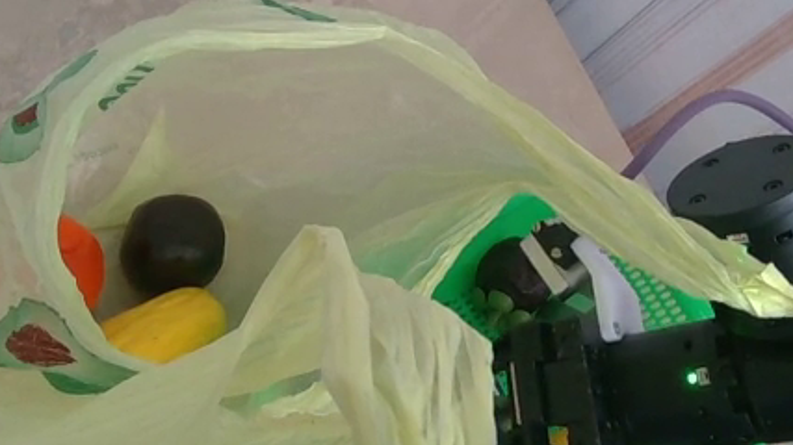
Which of the dark round fruit seen at column 171, row 245 or the yellow fruit seen at column 164, row 329 would a wiper moving downward from the image's top border reach sooner?
(A) the yellow fruit
(B) the dark round fruit
Answer: B
Which way should the dark round fruit seen at column 171, row 245 slide to get farther from the centre of the photo, right or left?
(A) left
(B) right
Answer: A
